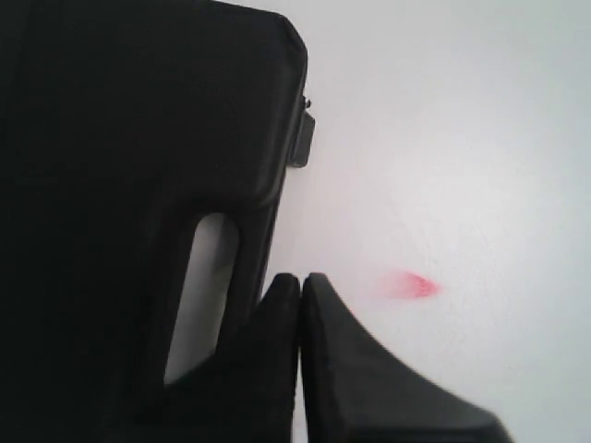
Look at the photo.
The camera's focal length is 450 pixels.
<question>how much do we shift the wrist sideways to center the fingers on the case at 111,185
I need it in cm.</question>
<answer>Left by 8 centimetres.</answer>
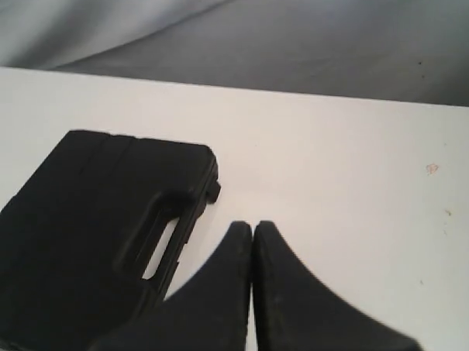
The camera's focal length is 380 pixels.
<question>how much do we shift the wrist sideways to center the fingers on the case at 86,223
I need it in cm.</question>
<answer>Left by 18 centimetres.</answer>
